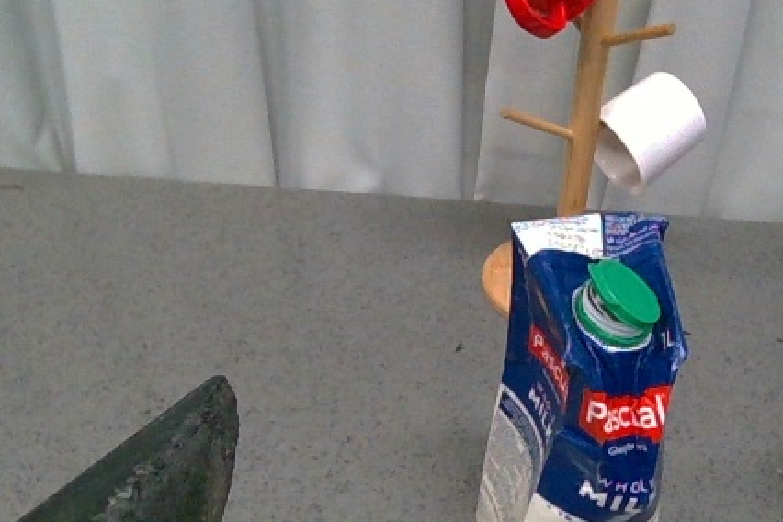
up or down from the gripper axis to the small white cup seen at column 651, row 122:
down
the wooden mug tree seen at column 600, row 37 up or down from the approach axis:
down
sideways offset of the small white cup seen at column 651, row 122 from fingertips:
119 mm to the right
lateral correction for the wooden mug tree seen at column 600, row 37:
right
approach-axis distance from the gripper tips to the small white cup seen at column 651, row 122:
421 mm
